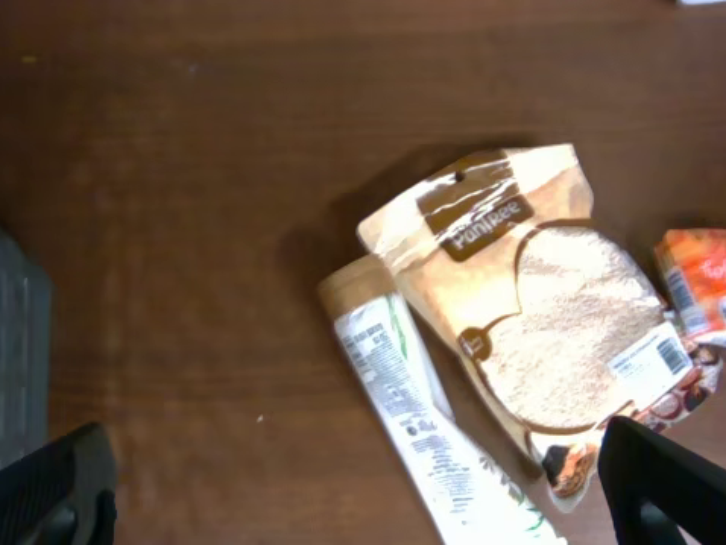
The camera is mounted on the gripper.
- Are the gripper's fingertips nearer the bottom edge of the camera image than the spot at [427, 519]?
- no
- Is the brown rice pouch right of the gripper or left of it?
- right
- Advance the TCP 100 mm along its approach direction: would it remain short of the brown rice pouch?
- yes
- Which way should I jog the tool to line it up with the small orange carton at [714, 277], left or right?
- right
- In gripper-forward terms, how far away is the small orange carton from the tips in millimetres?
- 213 mm
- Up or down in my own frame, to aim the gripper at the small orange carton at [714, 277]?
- down
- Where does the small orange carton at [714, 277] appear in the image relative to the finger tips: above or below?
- above
